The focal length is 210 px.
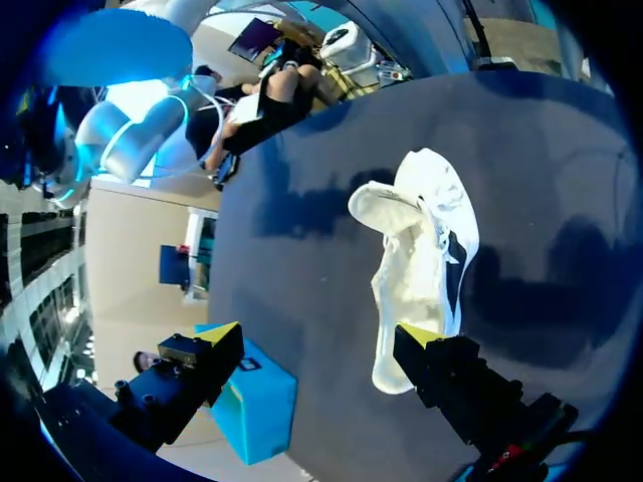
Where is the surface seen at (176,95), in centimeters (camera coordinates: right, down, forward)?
(-32.5, -34.0, 30.6)

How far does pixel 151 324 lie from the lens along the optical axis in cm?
181.4

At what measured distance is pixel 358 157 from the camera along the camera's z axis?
1.210ft

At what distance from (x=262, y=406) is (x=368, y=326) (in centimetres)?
28.5

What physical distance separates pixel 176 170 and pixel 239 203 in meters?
1.435

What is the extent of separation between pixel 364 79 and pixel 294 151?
132.0 cm

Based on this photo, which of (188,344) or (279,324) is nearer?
(188,344)

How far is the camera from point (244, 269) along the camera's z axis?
623 mm

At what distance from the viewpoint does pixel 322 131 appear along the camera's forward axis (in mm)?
451

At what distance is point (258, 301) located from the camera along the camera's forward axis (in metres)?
0.547

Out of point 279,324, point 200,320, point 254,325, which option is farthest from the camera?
point 200,320

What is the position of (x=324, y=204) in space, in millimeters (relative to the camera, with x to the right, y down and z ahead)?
(9, -83, 417)

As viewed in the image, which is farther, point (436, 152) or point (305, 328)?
point (305, 328)

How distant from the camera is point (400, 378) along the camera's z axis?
16.3 cm

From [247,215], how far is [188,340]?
24.82 inches

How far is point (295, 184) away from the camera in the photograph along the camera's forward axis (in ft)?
1.616

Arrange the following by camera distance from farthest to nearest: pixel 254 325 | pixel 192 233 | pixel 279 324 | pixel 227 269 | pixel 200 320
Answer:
pixel 200 320 > pixel 192 233 > pixel 227 269 > pixel 254 325 > pixel 279 324

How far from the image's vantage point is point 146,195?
1.524m

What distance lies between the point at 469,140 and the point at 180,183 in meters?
2.246

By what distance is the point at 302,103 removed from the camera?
1003 mm

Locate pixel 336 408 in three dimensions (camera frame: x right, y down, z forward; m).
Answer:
(0.032, 0.316, 0.325)

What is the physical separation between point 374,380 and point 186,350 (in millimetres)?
175

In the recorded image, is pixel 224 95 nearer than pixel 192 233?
Yes
